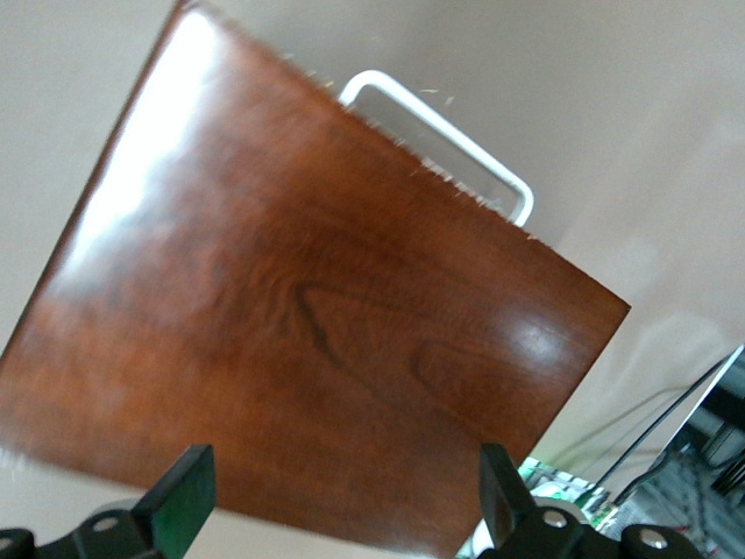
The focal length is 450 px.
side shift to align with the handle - right: 8mm
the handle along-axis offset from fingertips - 290mm
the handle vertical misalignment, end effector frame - up: 236mm
